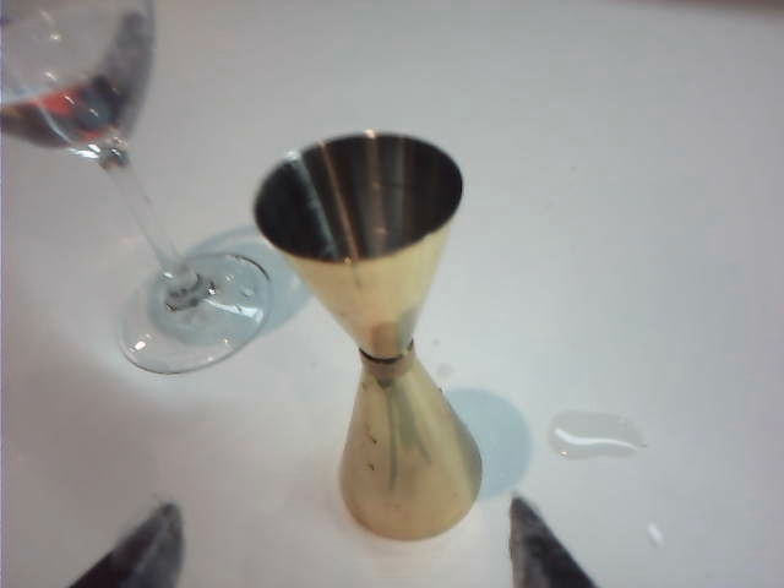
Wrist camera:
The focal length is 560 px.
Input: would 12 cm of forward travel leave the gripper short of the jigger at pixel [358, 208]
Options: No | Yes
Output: No
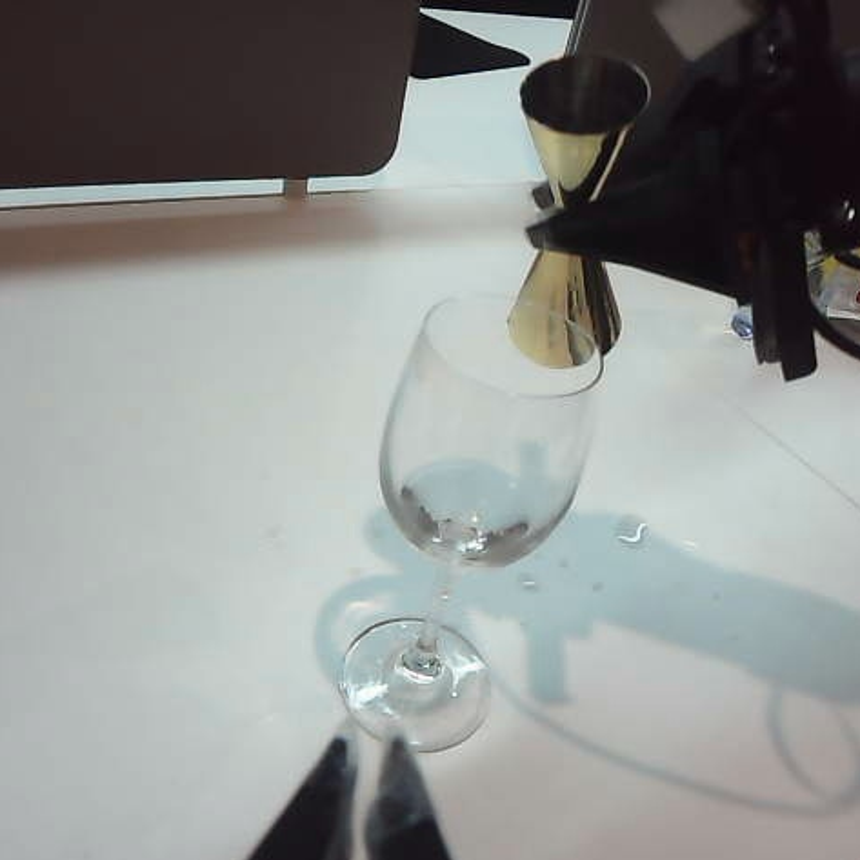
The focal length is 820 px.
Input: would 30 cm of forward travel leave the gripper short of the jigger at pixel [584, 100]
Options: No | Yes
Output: No
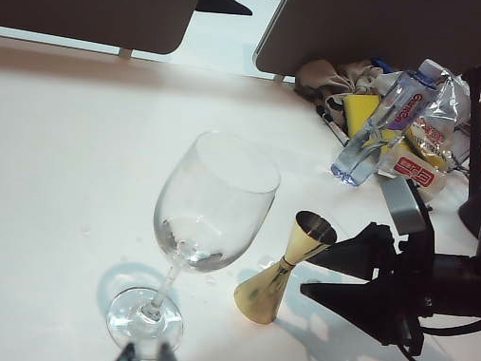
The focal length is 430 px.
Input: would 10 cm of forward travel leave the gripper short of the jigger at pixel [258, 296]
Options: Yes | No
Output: Yes
